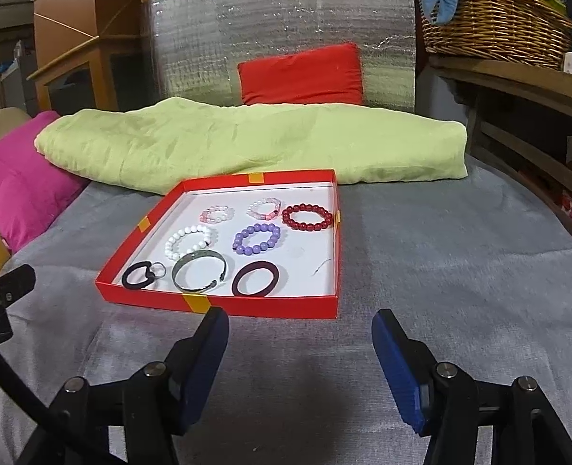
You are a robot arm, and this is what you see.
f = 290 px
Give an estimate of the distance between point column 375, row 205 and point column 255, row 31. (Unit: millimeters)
Around 818mm.

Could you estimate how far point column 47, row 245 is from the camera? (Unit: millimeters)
Estimated at 406mm.

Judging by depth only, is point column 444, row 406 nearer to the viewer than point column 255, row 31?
yes

